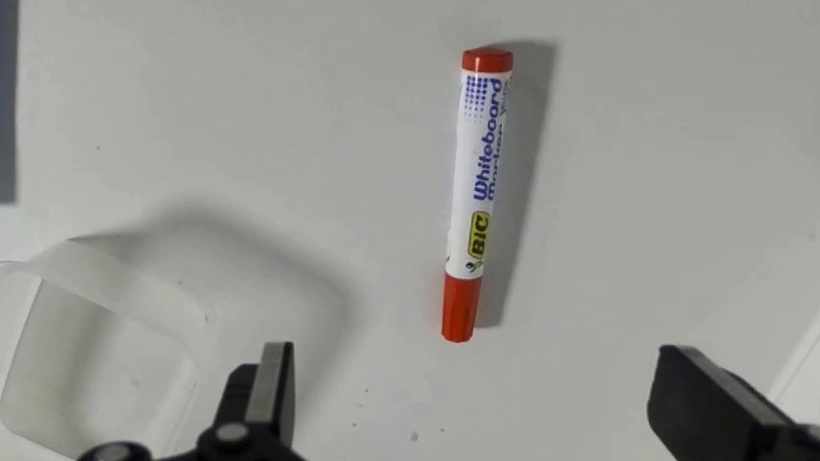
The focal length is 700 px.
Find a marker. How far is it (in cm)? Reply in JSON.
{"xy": [484, 62], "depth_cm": 27.5}
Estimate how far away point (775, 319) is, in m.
0.340
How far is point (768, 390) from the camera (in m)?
0.361
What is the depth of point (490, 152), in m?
0.289
